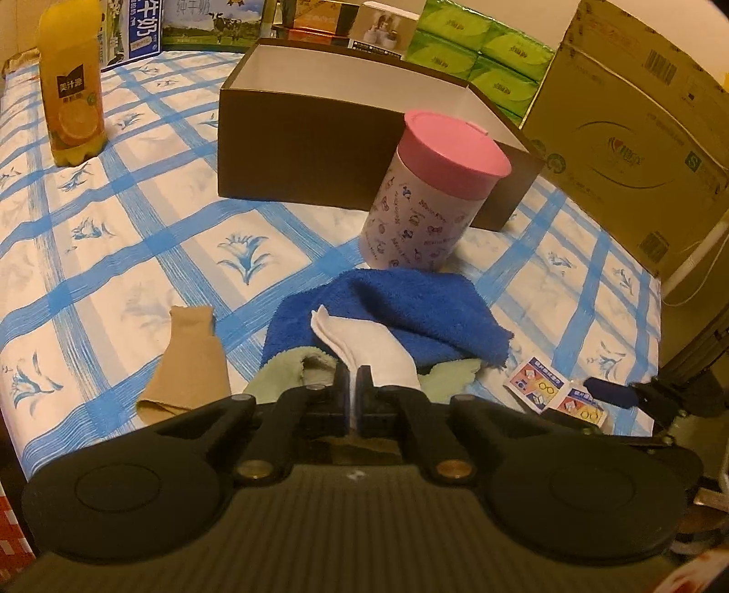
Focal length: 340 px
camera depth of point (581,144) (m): 0.480
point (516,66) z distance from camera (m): 0.483
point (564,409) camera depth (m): 0.235
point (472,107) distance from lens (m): 0.452
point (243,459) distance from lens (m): 0.061
